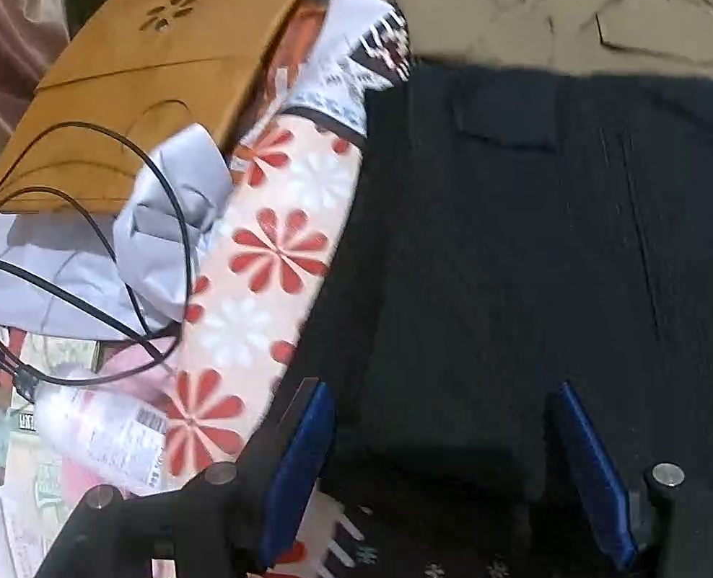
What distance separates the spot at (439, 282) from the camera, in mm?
around 143 mm
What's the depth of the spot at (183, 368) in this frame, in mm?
around 157 mm
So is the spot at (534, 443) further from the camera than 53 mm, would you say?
yes
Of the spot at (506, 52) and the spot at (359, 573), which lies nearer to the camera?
the spot at (359, 573)
